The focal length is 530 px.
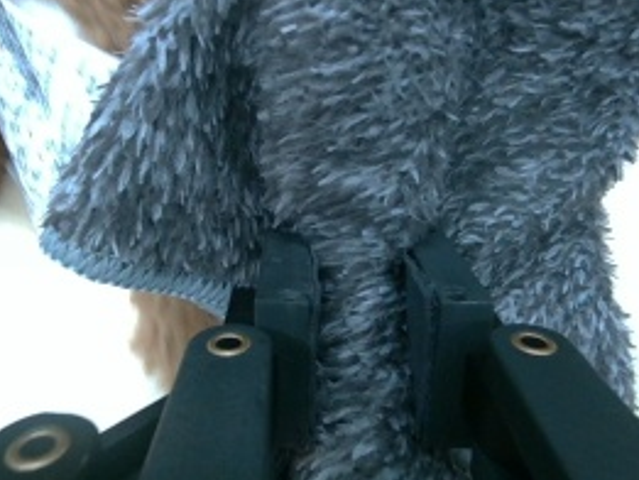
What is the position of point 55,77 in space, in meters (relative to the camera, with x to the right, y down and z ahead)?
(-0.066, -0.041, 0.129)

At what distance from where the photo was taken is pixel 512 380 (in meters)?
0.06

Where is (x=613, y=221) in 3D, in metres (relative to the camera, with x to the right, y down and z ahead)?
(0.093, -0.006, 0.170)

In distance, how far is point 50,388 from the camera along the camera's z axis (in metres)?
0.14

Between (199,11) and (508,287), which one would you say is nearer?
(199,11)

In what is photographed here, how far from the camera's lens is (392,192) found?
8.4cm

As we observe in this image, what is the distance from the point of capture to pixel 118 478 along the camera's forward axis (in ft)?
0.20

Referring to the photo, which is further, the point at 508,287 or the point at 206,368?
the point at 508,287

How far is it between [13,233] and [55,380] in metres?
0.05

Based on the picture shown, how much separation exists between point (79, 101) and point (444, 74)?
8.7 cm

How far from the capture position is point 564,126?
0.09 metres

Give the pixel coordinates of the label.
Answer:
(30, 77)

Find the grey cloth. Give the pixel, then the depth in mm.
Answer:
[422, 89], 82 mm

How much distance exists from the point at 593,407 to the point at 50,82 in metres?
0.13

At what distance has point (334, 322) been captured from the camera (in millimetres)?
87

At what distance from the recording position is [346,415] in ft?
0.27

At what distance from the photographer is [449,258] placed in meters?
0.08

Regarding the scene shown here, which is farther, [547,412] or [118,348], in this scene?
[118,348]

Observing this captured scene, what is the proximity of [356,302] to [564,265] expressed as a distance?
0.04 meters
